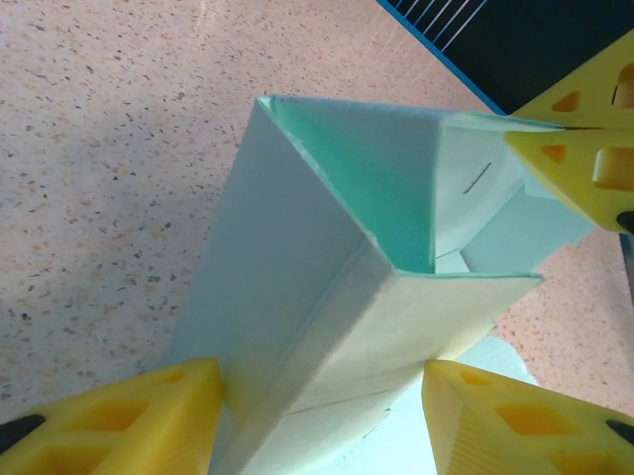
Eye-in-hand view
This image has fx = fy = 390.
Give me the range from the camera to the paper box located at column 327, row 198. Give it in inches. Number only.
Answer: 2.5
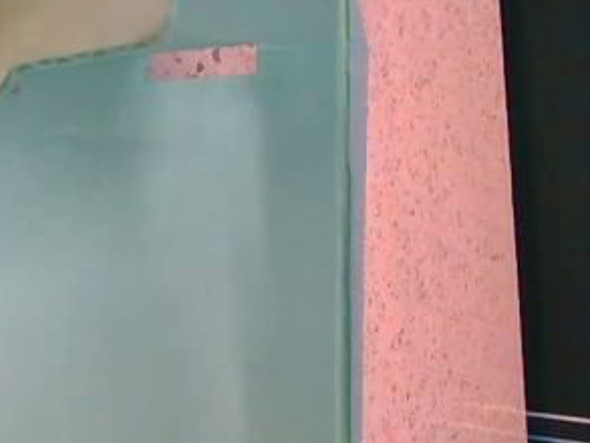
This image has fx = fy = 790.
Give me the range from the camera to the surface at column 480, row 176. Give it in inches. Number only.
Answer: 16.9
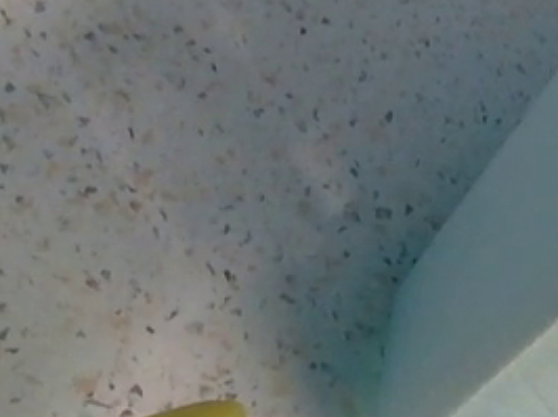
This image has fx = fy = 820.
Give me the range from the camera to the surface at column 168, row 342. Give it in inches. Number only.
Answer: 6.9
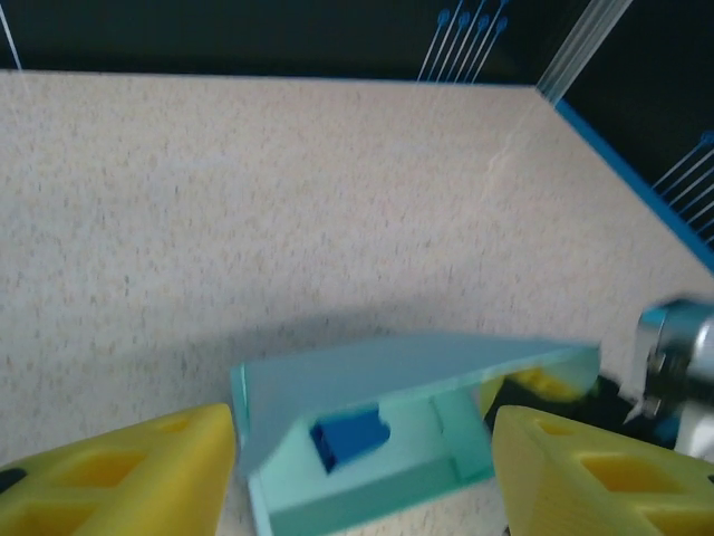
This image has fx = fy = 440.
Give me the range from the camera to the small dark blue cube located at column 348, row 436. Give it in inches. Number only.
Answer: 11.0
